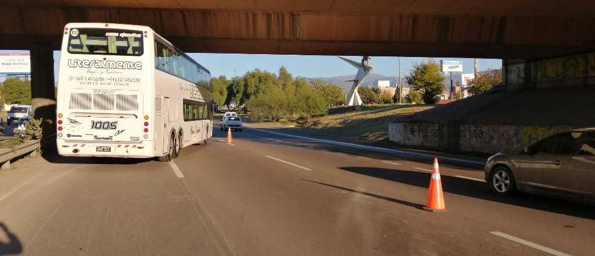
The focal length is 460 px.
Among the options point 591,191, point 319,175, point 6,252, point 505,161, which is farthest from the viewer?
point 319,175

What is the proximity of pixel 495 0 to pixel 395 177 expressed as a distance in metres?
6.94

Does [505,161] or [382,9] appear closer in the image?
[505,161]

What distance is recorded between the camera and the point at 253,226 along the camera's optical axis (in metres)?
7.05

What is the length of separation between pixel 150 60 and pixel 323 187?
642 cm

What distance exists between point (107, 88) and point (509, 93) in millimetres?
20597

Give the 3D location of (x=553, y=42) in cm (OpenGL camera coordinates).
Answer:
(1023, 343, -1850)

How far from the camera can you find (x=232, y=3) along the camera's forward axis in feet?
53.3

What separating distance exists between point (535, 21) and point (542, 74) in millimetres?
6140

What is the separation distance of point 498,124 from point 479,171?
6.82m

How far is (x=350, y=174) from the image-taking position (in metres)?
13.6

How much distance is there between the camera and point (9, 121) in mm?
44688

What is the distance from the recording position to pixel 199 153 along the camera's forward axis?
19.8 metres

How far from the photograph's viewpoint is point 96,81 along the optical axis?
1330 centimetres

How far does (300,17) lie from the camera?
17.9 m

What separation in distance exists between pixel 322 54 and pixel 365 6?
5711 mm

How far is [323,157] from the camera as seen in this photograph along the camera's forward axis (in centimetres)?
1919

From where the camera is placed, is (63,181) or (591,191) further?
(63,181)

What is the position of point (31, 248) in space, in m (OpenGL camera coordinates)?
(-3.34, -1.51, -5.80)

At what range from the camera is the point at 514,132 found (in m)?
20.1

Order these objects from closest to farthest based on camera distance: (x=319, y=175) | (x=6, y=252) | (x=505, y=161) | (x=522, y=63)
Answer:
(x=6, y=252), (x=505, y=161), (x=319, y=175), (x=522, y=63)

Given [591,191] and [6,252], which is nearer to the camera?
[6,252]

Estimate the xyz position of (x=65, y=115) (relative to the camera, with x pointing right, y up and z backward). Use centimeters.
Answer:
(-662, 36, -1320)
